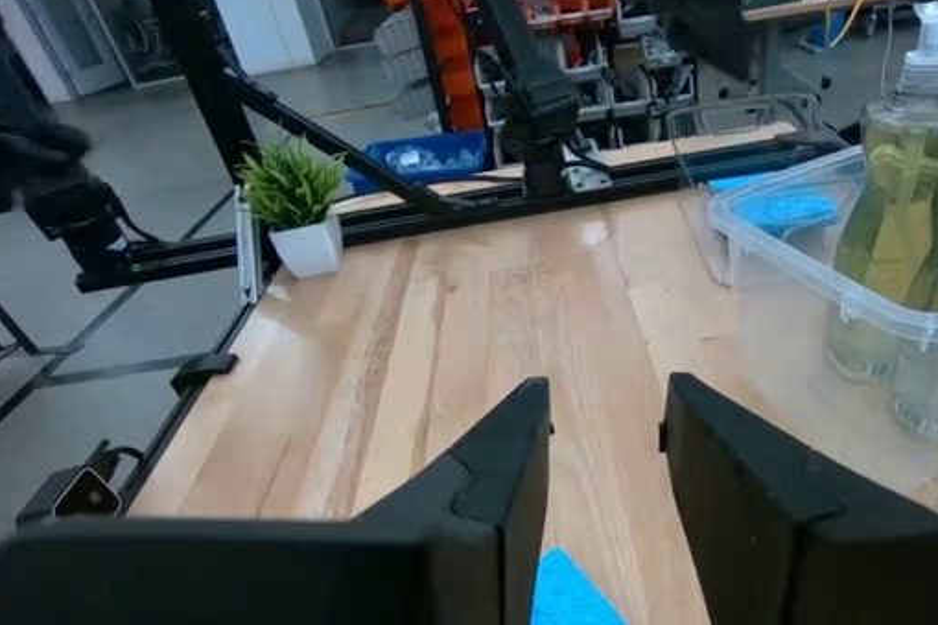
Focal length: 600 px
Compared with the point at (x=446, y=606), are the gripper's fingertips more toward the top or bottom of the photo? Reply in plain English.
The gripper's fingertips are closer to the top edge than the point at (x=446, y=606).

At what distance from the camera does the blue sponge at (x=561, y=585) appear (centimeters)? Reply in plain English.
Relative to the camera, the blue sponge at (x=561, y=585) sits at a depth of 33.1 centimeters.

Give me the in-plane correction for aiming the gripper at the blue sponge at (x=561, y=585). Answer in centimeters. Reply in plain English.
The sideways and vertical offset from the gripper's axis to the blue sponge at (x=561, y=585) is 0.1 centimeters left and 21.3 centimeters down.

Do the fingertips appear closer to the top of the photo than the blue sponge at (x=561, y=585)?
Yes.

